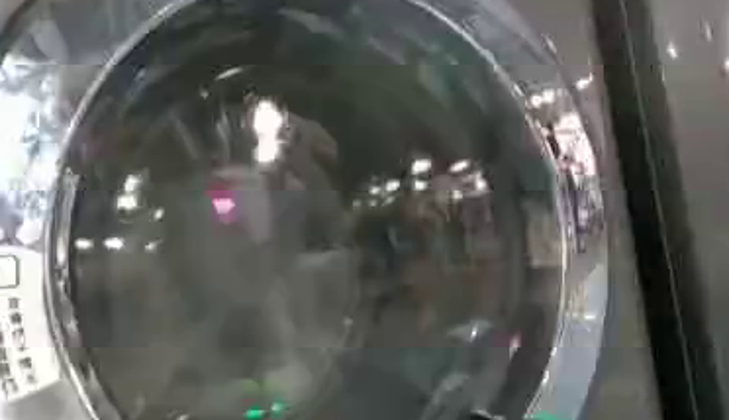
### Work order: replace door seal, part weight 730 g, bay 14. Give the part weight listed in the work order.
730 g

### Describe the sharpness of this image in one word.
Blurry

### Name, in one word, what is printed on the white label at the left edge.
Text

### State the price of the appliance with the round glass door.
The photo doesn't show its price, so I can't tell.

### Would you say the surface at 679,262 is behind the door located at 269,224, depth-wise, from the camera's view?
Yes

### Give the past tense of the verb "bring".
Brought

